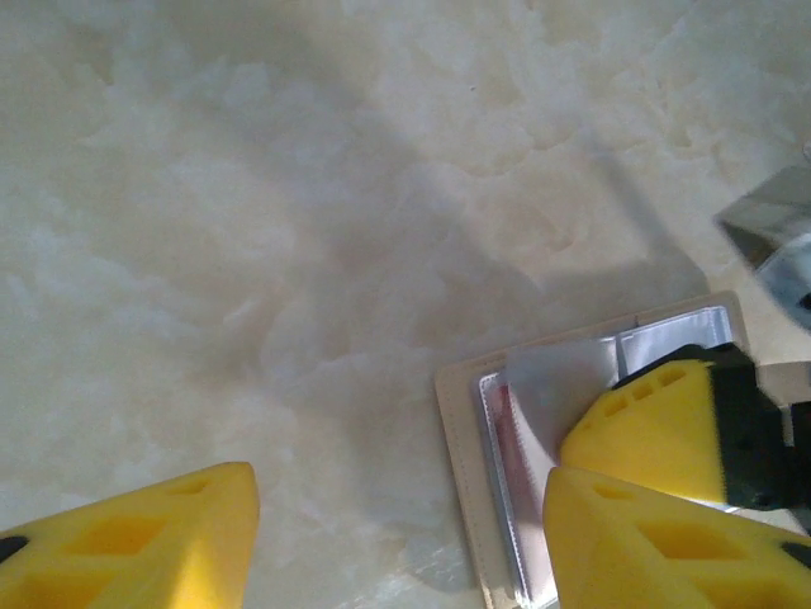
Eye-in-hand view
Checking alignment with the red credit card seen at <506, 433>: does the arm go left or right?
The red credit card seen at <506, 433>? right.
find the forward offset of the red credit card seen at <506, 433> from the fingertips along the gripper's pointing direction
Report lengths in mm. Roughly is fine.
It's 95 mm.
